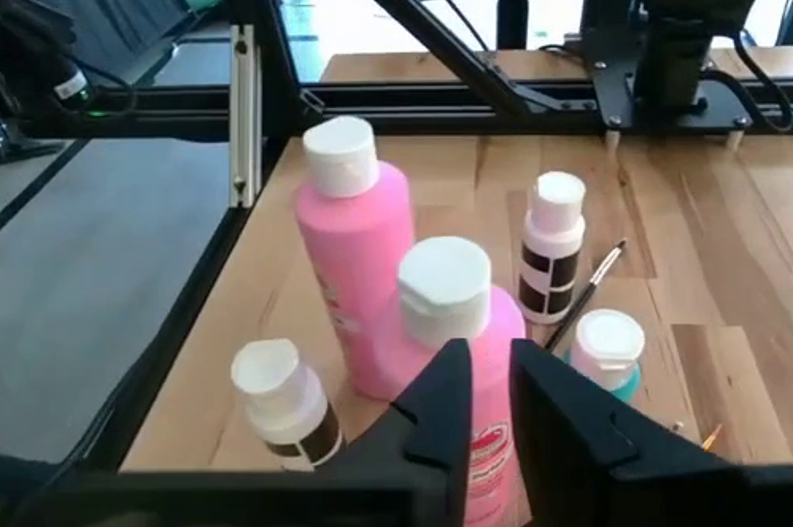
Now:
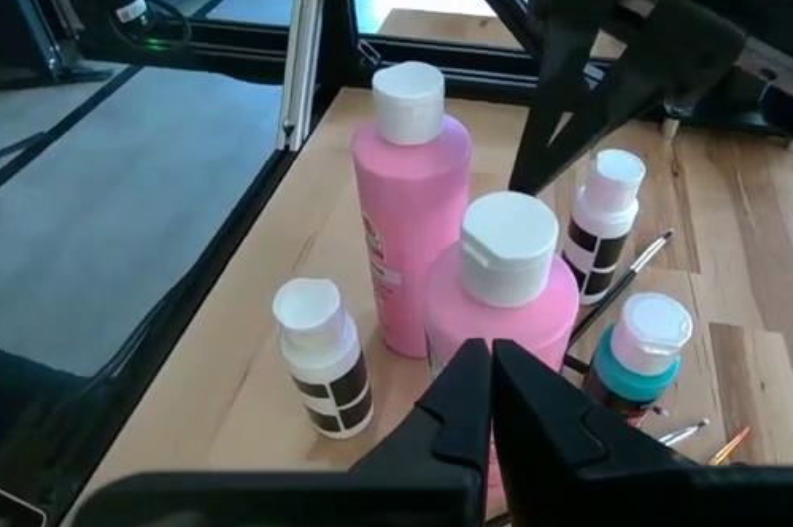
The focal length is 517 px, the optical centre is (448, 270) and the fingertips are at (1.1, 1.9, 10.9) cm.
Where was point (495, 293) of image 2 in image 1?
[439, 337]
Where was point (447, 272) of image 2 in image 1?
[391, 322]
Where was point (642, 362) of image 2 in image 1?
[603, 378]
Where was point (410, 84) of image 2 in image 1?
[340, 140]
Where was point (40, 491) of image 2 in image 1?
out of view
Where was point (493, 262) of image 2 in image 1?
[431, 309]
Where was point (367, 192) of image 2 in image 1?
[313, 247]
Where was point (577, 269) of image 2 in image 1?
[536, 291]
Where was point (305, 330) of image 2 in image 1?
[266, 394]
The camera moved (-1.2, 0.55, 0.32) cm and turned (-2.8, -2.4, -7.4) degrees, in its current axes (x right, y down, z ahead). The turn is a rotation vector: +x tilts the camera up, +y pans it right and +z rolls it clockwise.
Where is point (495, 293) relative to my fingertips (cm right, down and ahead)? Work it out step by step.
Same point in image 1: (439, 337)
Lens distortion: small
Corrected for the turn = (439, 337) rotated by (2.8, 2.4, 7.4) degrees = (454, 311)
Parallax in x = 454 − 495 = -41 px
Pixels from centre = 454 − 448 = 6 px
Depth = (focal length × move right − pixels from centre × move ahead) ÷ parallax = (517 × (-1.2) − 6 × 0.32) ÷ (-41) = (-620.4 − 1.92) ÷ (-41) = -622.32 ÷ (-41) = 15.2 cm
Right of the camera = (x − centre x) × depth ÷ focal length = (495 − 448) × 15.2 ÷ 517 = 1.4 cm
Down from the camera = (y − centre y) × depth ÷ focal length = (293 − 270) × 15.2 ÷ 517 = 0.7 cm
From the fingertips = (right, down, depth) − fingertips = (1.4, 0.7, 15.2) − (1.1, 1.9, 10.9) = (0.3, -1.2, 4.3) cm
If I closed now, would that point be between the fingertips? no
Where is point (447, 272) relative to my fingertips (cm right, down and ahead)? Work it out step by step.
Same point in image 1: (391, 322)
Lens distortion: small
Corrected for the turn = (391, 322) rotated by (2.8, 2.4, 7.4) degrees = (408, 290)
Parallax in x = 408 − 447 = -39 px
Pixels from centre = 408 − 448 = -40 px
Depth = (focal length × move right − pixels from centre × move ahead) ÷ parallax = (517 × (-1.2) − (-40) × 0.32) ÷ (-39) = (-620.4 − (-12.8)) ÷ (-39) = -607.6 ÷ (-39) = 15.6 cm
Right of the camera = (x − centre x) × depth ÷ focal length = (447 − 448) × 15.6 ÷ 517 = 0.0 cm
Down from the camera = (y − centre y) × depth ÷ focal length = (272 − 270) × 15.6 ÷ 517 = 0.1 cm
From the fingertips = (right, down, depth) − fingertips = (0.0, 0.1, 15.6) − (1.1, 1.9, 10.9) = (-1.1, -1.8, 4.7) cm
If I closed now, would that point be between the fingertips? no
